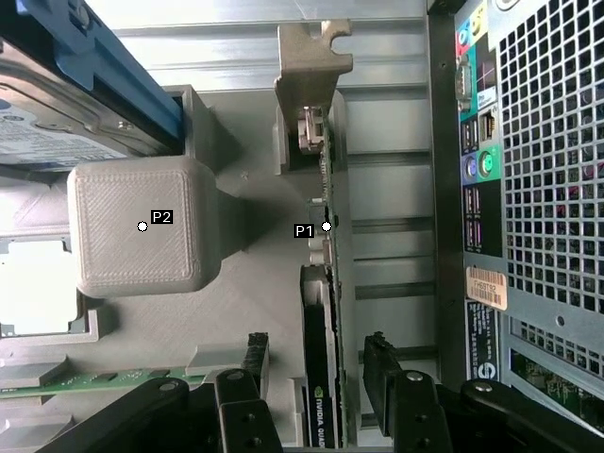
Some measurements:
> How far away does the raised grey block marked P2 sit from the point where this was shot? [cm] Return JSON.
{"result_cm": 7.6}
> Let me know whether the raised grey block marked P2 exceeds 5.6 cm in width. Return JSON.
{"result": false}
